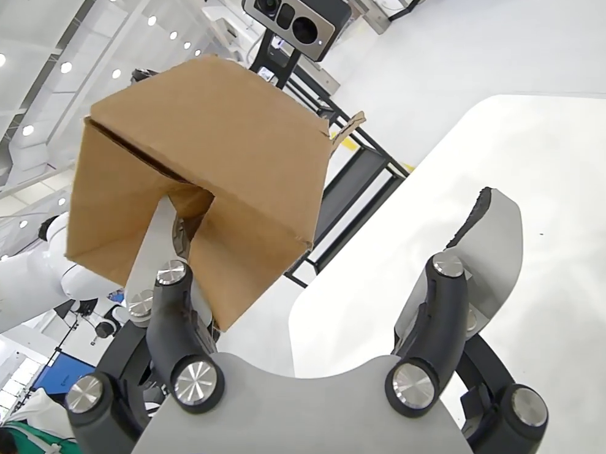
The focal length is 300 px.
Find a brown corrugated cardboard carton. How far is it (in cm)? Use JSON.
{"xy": [208, 136], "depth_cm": 10.2}
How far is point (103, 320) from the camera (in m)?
2.41
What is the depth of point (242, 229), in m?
0.10
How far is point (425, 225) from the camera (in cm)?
47.4
